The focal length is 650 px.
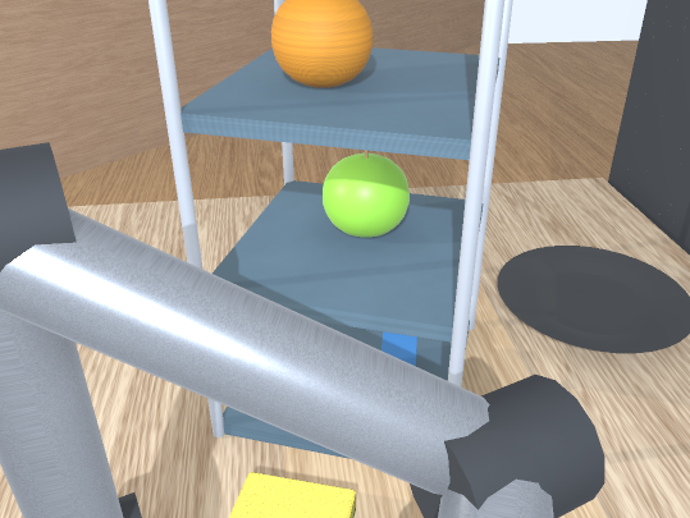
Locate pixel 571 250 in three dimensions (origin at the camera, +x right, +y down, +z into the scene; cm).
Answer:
(32.3, -1.3, 91.9)

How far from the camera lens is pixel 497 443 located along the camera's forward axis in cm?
26.6

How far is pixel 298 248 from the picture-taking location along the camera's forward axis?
2.021ft

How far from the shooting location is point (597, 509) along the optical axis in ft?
1.854

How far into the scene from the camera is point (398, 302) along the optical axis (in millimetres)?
540

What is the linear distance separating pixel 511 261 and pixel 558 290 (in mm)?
76

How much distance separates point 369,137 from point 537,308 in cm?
45.4

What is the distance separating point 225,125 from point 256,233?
0.606ft

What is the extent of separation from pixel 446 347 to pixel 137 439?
0.338 metres

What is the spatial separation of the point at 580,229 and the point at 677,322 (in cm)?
26.3

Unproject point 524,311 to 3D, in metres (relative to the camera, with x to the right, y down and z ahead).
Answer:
(0.221, 0.065, 0.797)

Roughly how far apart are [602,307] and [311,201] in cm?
40.1

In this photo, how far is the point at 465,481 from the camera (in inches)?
10.12

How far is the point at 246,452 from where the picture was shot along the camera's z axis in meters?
0.629

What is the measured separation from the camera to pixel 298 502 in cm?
54.6

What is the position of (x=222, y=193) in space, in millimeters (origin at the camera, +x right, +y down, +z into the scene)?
(-511, -272, 2715)

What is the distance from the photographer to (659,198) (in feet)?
3.388

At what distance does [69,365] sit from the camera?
29.7cm
